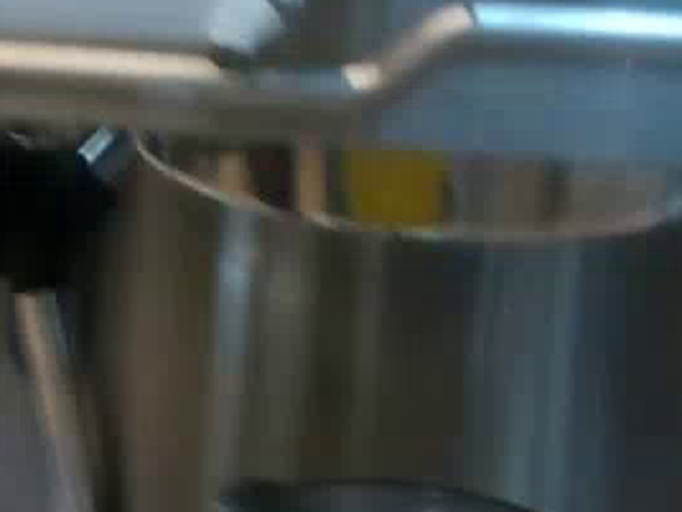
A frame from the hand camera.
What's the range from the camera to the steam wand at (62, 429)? approximately 312 mm
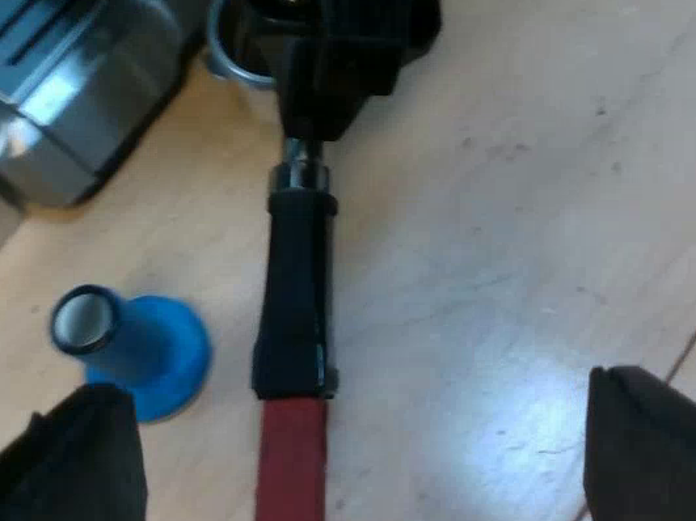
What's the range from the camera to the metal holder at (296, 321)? approximately 277 mm
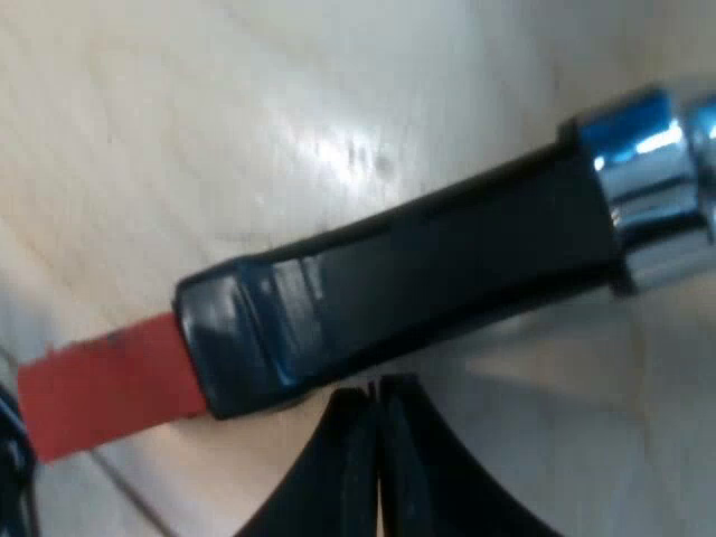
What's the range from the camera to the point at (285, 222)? approximately 133 mm
